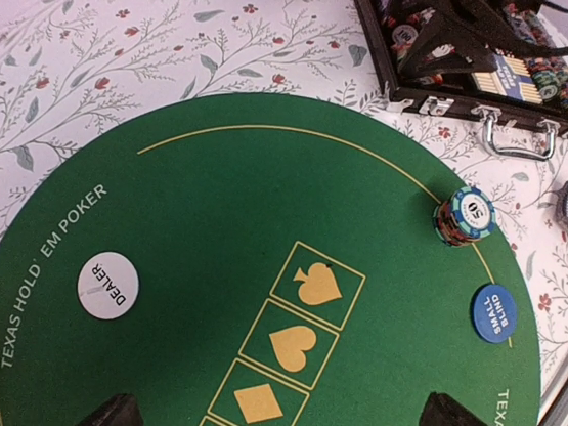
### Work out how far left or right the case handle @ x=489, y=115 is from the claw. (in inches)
Around 7.6 in to the right.

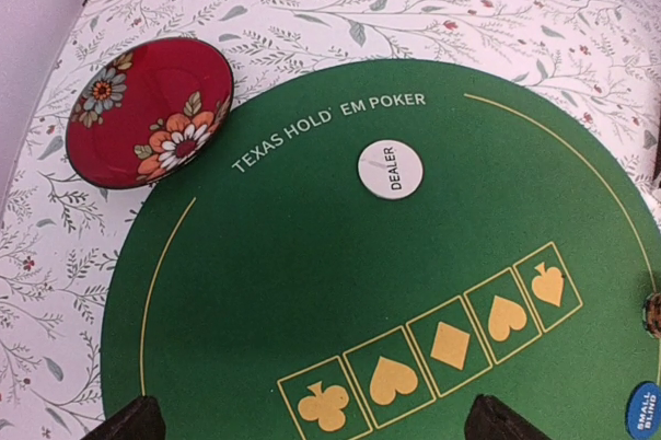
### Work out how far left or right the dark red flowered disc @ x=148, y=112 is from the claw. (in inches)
Around 5.6 in to the left.

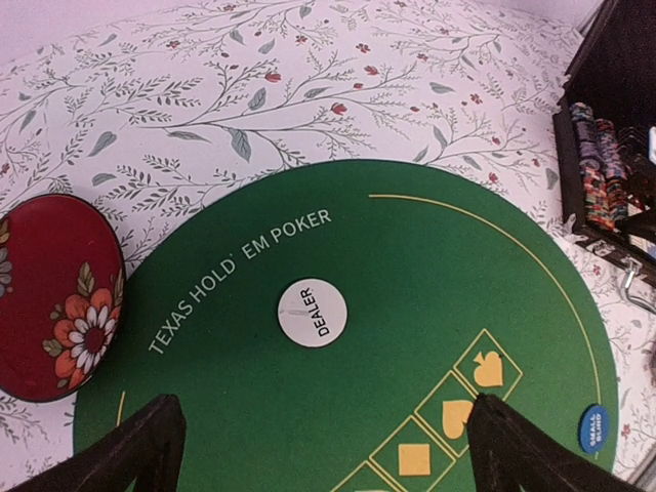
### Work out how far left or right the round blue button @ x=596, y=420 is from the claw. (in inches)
Around 10.1 in to the right.

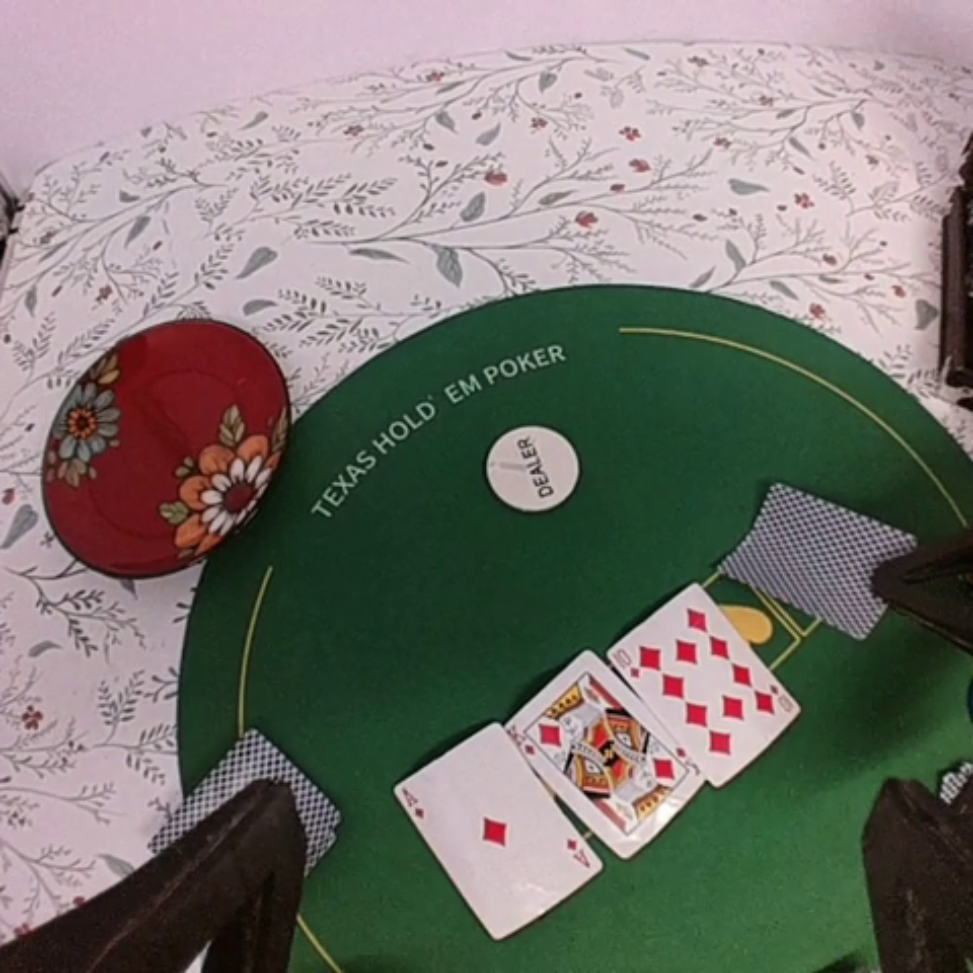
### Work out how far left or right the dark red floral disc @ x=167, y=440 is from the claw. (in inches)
Around 9.2 in to the left.

